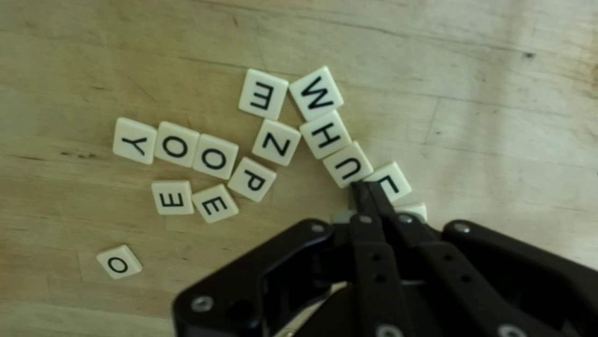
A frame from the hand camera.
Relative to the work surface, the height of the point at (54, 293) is 0.00 m.
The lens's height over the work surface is 0.15 m.
